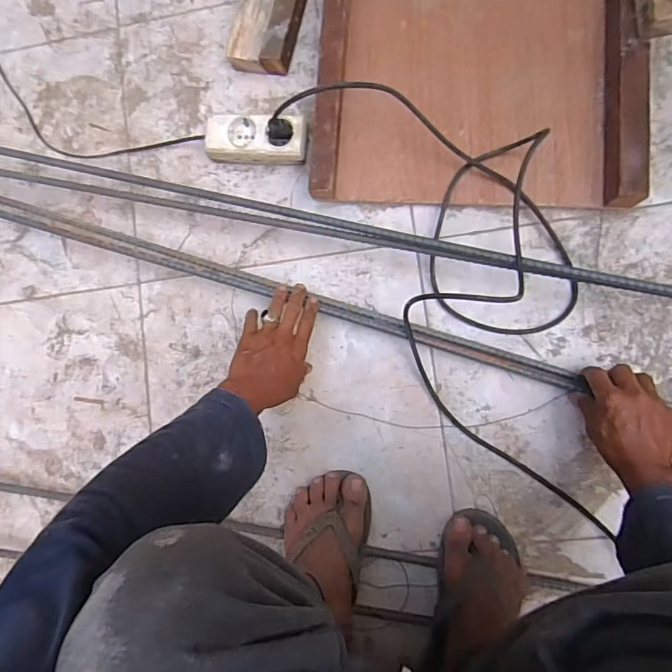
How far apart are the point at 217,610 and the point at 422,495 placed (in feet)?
1.458

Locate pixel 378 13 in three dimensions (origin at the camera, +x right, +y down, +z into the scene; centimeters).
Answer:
(5.9, -45.2, 66.2)

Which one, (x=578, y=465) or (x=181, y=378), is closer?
(x=578, y=465)

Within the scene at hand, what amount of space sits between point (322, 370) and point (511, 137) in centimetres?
39.7

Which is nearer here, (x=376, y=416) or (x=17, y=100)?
(x=376, y=416)

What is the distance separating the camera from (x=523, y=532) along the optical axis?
0.614 metres

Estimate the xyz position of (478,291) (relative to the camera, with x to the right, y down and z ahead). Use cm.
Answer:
(18.8, -5.9, 63.6)

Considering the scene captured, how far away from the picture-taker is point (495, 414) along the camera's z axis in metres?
0.624

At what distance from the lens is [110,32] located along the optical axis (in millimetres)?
728

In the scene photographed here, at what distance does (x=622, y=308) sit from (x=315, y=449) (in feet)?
1.429

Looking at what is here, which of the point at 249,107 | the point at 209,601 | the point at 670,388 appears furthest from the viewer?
the point at 249,107

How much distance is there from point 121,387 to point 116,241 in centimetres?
20.7

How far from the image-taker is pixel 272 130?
2.099 ft

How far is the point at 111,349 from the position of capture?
69.7 centimetres

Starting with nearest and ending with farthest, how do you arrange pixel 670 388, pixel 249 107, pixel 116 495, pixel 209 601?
pixel 209 601 → pixel 116 495 → pixel 670 388 → pixel 249 107

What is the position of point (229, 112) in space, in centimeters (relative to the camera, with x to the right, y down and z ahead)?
(-15.6, -32.6, 69.3)

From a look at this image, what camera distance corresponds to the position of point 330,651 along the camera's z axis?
285mm

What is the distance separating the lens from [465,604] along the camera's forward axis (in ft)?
1.856

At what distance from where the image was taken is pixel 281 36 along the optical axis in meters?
0.645

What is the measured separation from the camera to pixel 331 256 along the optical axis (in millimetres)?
665

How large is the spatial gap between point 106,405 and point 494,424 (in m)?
0.537

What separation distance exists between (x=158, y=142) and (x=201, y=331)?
293mm

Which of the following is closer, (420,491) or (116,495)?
(116,495)
